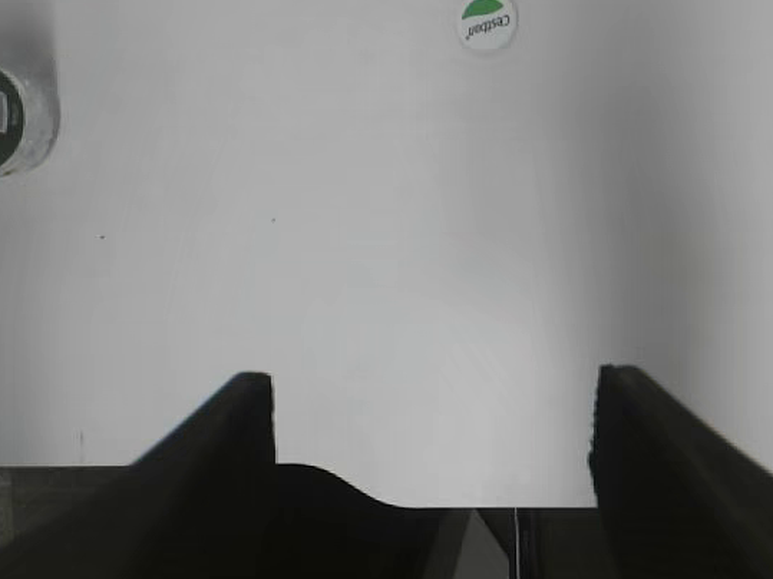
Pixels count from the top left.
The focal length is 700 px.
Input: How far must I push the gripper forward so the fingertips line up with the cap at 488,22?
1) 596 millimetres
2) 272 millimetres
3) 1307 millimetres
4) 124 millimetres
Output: 2
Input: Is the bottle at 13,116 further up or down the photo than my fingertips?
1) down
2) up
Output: 2
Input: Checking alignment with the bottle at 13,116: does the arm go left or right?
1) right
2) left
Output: 2
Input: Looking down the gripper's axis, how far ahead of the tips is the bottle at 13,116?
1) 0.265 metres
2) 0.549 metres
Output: 1
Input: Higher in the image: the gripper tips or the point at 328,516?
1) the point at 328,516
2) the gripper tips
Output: 2
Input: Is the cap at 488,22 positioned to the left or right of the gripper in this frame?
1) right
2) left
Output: 1
